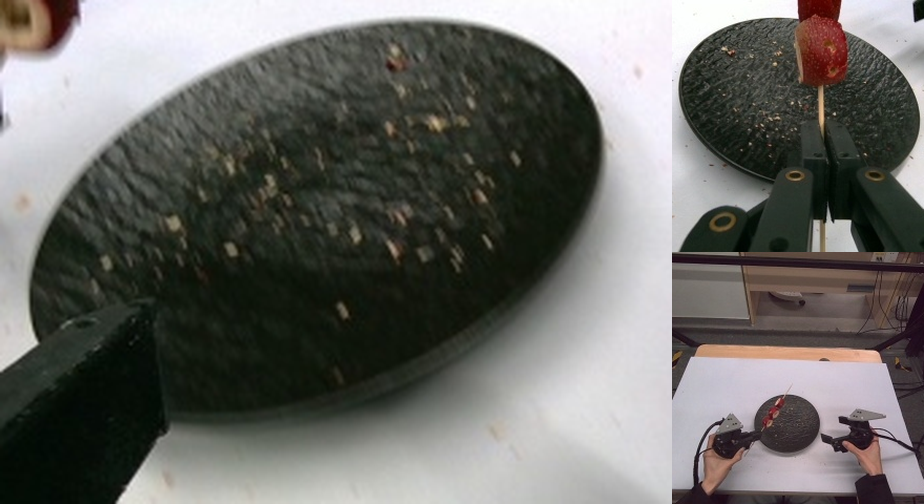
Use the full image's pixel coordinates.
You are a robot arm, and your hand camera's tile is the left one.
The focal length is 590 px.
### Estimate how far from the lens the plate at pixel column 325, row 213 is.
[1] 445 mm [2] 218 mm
2

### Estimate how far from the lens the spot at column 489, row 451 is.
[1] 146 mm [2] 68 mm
1

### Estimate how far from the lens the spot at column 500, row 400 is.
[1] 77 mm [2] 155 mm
2

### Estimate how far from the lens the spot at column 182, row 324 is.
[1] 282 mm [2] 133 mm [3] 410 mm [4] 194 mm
4

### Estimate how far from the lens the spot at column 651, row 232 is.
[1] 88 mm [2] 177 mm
2

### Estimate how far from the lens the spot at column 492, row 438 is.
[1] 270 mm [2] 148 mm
2

